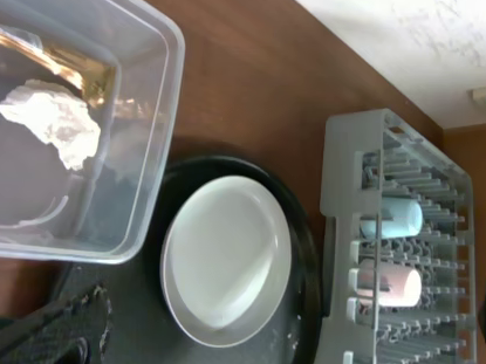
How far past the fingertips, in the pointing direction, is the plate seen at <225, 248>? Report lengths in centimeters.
Roughly 28.6 cm.
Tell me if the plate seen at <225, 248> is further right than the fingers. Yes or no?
no
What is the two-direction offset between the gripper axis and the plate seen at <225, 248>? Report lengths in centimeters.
Left by 8.5 cm; down by 21.1 cm.
